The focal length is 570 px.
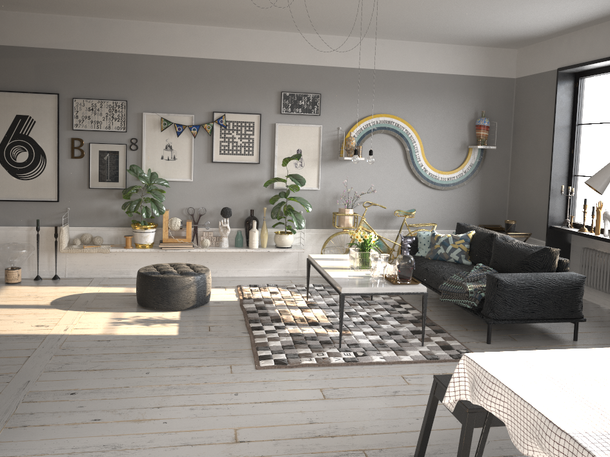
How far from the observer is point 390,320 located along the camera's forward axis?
213 inches

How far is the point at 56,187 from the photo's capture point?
6.56 meters

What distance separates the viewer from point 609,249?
6136 millimetres

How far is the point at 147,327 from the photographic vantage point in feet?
16.5

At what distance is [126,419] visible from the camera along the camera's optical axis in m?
3.35

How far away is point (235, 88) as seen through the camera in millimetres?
6784

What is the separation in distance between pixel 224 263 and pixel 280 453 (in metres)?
4.17

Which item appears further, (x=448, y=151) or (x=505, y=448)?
(x=448, y=151)

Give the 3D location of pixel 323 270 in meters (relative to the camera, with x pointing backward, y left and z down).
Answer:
(-5.19, -0.16, 0.38)

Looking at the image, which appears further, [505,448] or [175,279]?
[175,279]

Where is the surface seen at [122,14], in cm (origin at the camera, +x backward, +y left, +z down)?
(-619, 201, -236)

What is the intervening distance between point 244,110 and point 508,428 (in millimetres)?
5476

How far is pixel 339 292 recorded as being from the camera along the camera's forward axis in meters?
4.55

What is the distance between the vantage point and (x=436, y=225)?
23.8 ft

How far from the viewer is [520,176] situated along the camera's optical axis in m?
7.31

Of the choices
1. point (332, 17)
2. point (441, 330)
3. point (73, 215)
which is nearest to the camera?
point (441, 330)

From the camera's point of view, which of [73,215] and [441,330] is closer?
[441,330]

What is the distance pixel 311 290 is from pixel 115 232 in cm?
242

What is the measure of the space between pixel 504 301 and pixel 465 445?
2.40 metres

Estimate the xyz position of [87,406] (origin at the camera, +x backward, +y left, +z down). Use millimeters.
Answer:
(-3500, 1301, 1065)

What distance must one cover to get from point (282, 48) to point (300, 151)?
1269 millimetres

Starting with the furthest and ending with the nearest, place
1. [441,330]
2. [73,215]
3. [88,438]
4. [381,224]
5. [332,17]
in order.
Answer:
[381,224] > [73,215] > [332,17] > [441,330] > [88,438]

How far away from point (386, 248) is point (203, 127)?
271 cm
